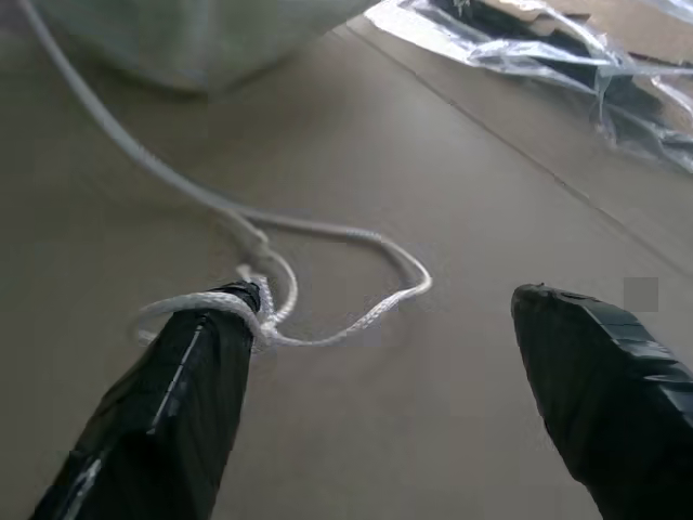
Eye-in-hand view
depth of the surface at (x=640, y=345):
0.065 metres
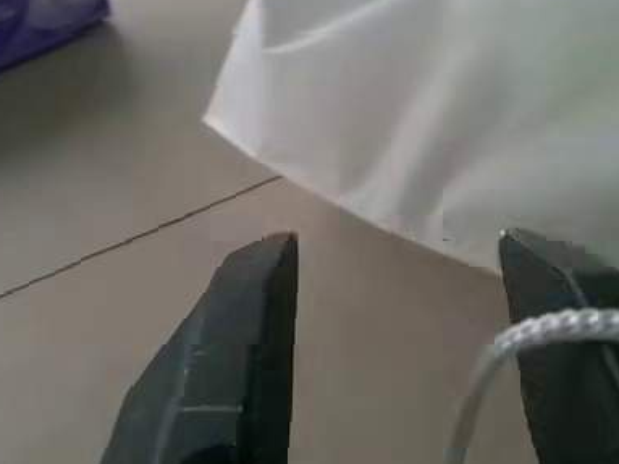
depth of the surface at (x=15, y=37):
0.272 metres
